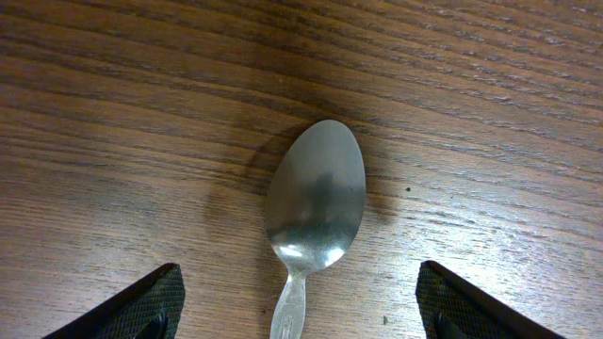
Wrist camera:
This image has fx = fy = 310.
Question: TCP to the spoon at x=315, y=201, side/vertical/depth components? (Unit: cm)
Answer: 0.5 cm right; 2.7 cm up; 0.3 cm forward

